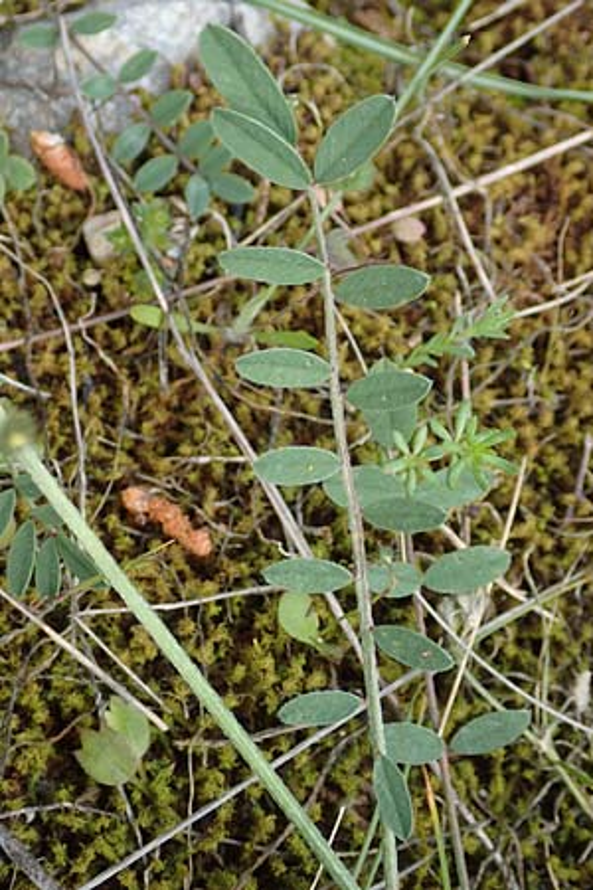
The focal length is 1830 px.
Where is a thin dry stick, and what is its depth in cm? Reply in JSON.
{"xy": [178, 339], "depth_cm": 26.7}
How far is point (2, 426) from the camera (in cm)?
20.9
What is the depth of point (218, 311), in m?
0.28
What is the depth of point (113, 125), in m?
0.29
